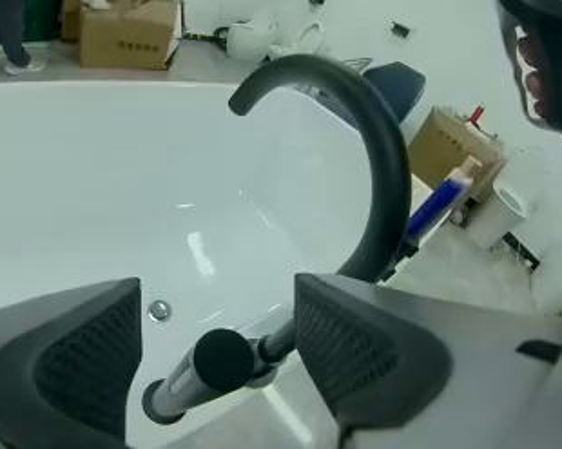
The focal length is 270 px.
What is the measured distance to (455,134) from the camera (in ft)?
5.550

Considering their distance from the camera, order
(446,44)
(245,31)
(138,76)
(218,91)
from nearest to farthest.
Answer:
(218,91)
(138,76)
(446,44)
(245,31)

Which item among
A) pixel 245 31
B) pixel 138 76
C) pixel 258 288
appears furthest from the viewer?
pixel 245 31

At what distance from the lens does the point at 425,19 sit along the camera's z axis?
2.058m

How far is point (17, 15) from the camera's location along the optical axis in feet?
2.792

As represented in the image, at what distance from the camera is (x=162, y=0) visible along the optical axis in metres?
1.444

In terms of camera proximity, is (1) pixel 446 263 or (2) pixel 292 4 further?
(2) pixel 292 4

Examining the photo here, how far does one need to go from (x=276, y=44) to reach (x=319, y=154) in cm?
299.8

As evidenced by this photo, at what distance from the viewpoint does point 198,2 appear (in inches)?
101.25

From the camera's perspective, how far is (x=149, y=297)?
0.766 m

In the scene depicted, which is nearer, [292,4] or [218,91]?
[218,91]

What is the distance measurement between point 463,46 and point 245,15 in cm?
287.7

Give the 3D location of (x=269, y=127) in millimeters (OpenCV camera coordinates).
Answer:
(-39, -383, 1047)

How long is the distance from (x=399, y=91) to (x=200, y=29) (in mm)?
2863

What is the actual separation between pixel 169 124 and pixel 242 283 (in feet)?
1.902

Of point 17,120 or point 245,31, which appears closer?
point 17,120

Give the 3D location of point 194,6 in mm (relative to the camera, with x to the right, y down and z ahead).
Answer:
(-991, -2733, 2585)

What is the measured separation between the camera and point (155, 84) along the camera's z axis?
642 millimetres

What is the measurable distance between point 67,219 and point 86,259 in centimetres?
13.9

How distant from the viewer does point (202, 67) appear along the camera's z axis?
2.347 m

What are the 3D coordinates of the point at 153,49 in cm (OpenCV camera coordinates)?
(-98.6, -136.9, 169.2)

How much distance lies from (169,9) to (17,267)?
2022 mm

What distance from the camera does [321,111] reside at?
0.992m
